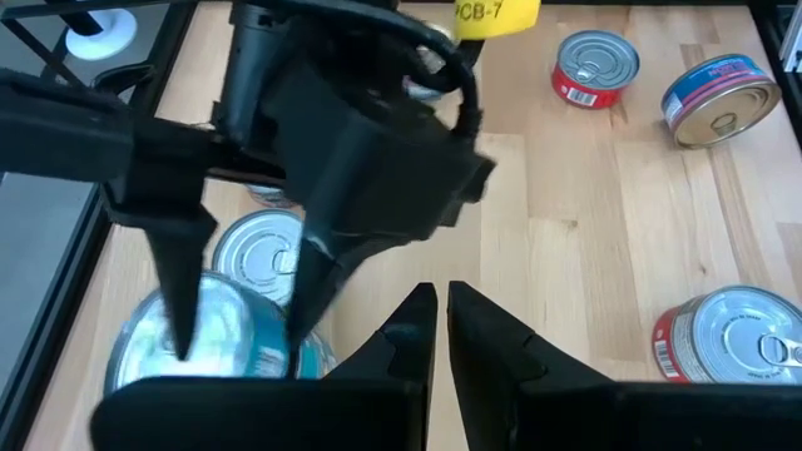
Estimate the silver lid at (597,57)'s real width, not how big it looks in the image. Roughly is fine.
8cm
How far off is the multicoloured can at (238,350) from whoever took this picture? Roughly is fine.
20cm
